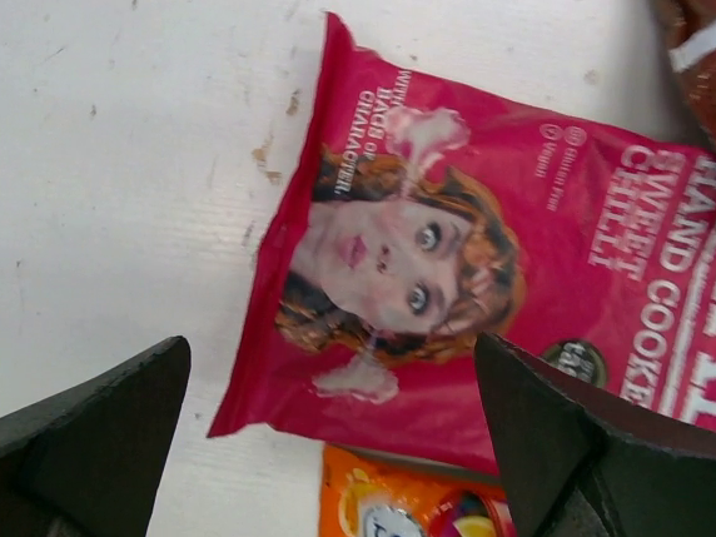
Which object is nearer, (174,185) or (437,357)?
(437,357)

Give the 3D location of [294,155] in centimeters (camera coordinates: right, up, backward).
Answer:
(-3.3, 6.0, -25.8)

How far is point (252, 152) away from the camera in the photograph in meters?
0.258

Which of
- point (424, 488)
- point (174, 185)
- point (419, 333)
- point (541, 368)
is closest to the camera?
point (541, 368)

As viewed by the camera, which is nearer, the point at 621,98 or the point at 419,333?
the point at 419,333

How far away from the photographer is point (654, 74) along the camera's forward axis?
0.260 m

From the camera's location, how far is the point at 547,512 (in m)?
0.097

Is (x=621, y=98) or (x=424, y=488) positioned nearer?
(x=424, y=488)

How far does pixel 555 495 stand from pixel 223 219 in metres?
0.209

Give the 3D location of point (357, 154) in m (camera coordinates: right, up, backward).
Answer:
(0.000, 0.049, -0.210)

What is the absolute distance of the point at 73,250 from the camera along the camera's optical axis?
0.256 metres

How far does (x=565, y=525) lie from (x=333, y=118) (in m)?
0.173

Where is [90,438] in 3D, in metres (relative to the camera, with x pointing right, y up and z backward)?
(-0.050, -0.032, -0.091)

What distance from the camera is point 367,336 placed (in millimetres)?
208

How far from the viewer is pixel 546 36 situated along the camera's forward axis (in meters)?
0.259

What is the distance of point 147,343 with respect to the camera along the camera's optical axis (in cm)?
25.7

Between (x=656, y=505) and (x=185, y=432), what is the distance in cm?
23.9

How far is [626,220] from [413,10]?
0.154m

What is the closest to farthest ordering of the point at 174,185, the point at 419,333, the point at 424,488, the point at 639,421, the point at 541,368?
1. the point at 639,421
2. the point at 541,368
3. the point at 419,333
4. the point at 424,488
5. the point at 174,185

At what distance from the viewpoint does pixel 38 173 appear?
25.6 cm

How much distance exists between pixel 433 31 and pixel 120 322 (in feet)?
0.745

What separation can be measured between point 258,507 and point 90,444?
189 mm

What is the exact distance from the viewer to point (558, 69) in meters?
0.260
